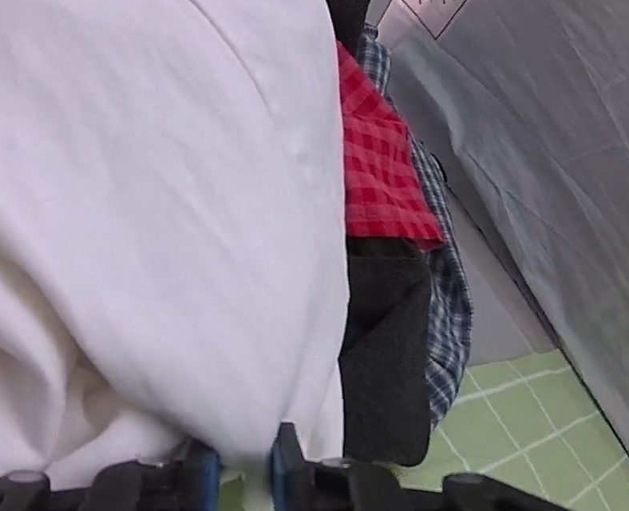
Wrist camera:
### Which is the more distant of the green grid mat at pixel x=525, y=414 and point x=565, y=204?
point x=565, y=204

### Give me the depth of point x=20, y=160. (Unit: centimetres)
roughly 11.8 cm

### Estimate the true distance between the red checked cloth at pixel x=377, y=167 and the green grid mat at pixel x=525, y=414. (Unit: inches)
roughly 6.3 in

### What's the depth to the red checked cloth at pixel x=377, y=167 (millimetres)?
roughly 282 mm

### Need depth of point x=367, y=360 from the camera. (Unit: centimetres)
roughly 22.1 cm

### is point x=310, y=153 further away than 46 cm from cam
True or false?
false

